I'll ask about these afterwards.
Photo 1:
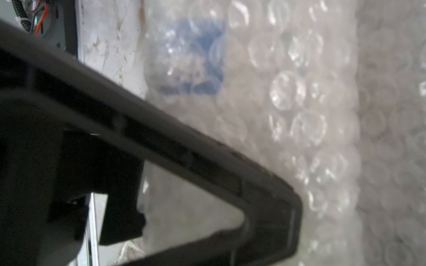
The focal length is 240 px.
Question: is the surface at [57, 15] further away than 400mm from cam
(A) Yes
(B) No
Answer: B

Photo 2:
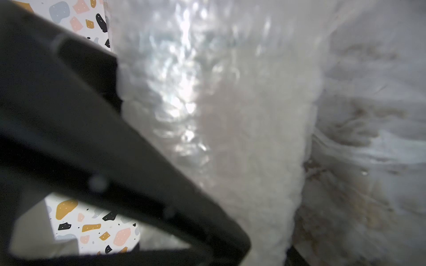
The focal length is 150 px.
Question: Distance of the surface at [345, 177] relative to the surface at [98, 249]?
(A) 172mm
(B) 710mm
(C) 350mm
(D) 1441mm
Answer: B

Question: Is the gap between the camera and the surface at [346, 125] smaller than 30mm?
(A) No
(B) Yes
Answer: A

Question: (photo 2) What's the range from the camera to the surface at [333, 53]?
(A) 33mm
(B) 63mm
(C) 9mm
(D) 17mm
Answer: B

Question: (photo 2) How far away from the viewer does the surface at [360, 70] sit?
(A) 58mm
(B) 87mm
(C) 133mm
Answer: A

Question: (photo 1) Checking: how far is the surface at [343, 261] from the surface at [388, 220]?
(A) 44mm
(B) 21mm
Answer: A

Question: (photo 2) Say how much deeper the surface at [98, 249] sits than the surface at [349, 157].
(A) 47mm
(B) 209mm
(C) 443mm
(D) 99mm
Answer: C

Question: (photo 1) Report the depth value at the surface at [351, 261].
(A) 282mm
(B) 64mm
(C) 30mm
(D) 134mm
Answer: B

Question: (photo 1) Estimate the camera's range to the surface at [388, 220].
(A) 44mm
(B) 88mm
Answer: B

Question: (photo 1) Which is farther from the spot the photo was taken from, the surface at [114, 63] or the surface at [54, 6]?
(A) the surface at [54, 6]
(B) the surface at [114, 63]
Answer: A

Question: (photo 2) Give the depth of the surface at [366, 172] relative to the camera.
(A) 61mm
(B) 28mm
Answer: A

